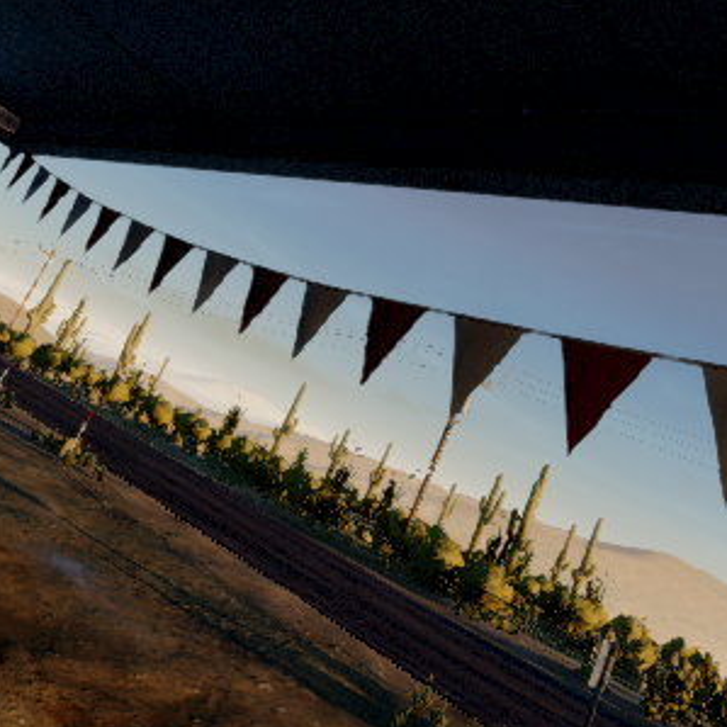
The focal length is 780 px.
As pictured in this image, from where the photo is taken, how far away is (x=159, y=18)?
4091mm

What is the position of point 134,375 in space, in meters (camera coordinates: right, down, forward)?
(-18.32, 0.55, 61.83)

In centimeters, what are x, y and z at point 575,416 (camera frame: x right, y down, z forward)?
(72, 16, 278)

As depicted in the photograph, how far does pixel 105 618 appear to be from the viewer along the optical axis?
8.39m

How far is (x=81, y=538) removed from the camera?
1124 centimetres

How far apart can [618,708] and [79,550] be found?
50.7ft

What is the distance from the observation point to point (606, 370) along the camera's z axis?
2765mm

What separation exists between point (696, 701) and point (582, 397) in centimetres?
2965

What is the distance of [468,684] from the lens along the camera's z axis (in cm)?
1357

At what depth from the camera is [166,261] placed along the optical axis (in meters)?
4.88

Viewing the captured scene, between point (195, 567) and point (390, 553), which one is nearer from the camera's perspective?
point (195, 567)

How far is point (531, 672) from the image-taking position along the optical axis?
19.2 metres

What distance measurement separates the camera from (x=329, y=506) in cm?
3163

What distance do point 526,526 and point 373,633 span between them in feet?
140

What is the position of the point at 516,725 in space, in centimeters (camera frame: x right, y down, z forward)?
(214, 504, 1223)

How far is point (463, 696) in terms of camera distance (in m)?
12.4

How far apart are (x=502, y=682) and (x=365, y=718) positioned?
699 centimetres

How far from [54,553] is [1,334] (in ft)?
156

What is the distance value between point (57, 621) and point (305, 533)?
19.6 metres
